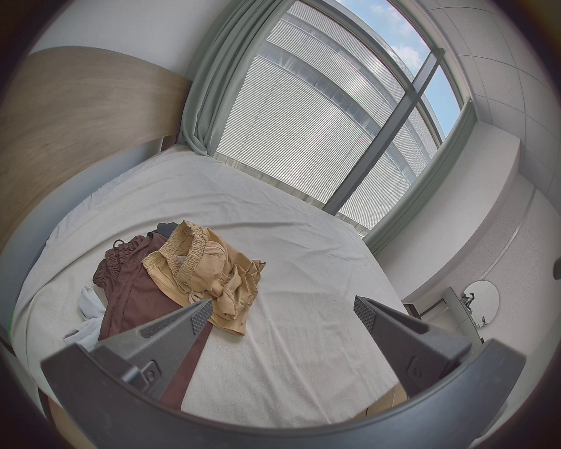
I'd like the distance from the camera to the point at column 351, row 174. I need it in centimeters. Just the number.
145
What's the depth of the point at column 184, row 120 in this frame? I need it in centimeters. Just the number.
79
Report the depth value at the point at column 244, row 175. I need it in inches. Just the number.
45
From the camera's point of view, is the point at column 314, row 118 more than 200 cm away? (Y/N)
N
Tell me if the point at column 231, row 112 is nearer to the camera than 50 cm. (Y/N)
N
